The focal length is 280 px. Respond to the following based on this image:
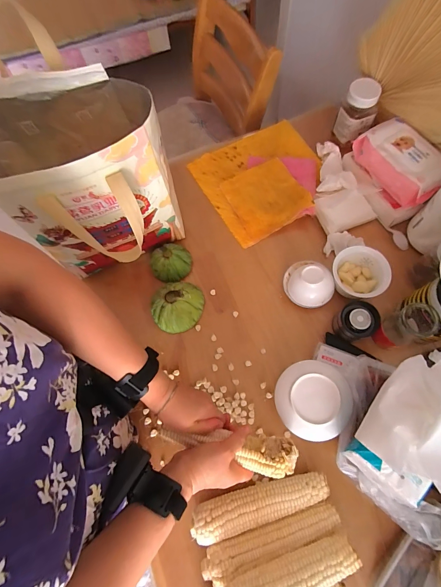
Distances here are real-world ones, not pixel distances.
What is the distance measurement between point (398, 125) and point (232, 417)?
664mm

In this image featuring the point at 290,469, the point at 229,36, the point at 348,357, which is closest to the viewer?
the point at 290,469

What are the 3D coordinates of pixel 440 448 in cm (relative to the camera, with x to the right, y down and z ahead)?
(25.2, 17.9, 29.4)

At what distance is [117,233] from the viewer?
1.682 feet

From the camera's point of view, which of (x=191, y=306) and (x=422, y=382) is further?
(x=191, y=306)

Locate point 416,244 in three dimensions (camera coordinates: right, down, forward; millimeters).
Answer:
(403, -98, 554)

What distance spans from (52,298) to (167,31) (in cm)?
205.5

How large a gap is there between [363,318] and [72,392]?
0.451m

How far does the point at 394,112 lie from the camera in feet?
1.934

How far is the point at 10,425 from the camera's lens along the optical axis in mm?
206

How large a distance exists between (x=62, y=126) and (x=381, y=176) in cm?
60.5

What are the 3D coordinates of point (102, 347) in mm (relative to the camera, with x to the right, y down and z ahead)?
(-138, 65, 327)

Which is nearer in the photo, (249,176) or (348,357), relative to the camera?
(348,357)

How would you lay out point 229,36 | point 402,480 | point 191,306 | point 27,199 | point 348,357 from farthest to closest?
point 229,36, point 191,306, point 348,357, point 27,199, point 402,480

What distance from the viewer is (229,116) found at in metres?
1.155

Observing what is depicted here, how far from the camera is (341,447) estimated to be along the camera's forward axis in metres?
0.407

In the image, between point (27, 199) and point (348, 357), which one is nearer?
point (27, 199)

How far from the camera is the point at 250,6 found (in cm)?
170.2

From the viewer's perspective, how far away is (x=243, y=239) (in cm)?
61.2

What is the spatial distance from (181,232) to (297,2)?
40.00 inches

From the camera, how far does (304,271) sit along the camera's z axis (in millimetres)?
514

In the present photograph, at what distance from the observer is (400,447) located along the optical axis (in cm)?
29.9

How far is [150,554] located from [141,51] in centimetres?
235.6
